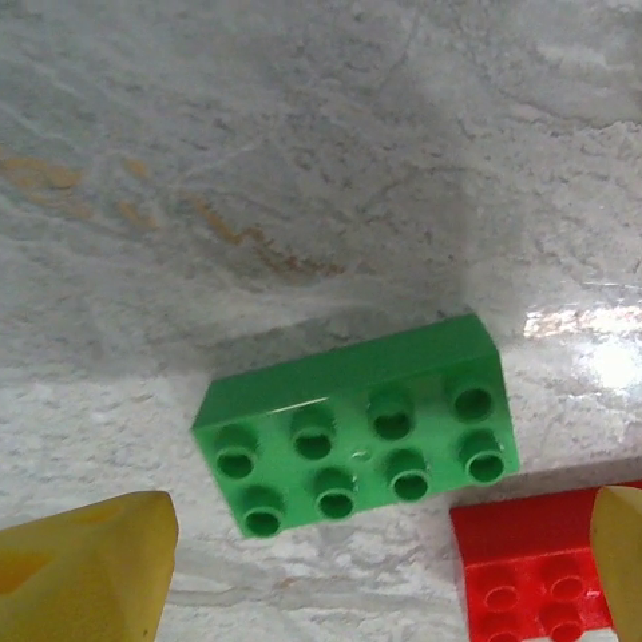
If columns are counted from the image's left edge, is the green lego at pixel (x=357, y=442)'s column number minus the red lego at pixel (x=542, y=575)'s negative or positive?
negative
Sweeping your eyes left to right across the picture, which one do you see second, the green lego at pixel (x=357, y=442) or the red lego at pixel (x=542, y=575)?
the red lego
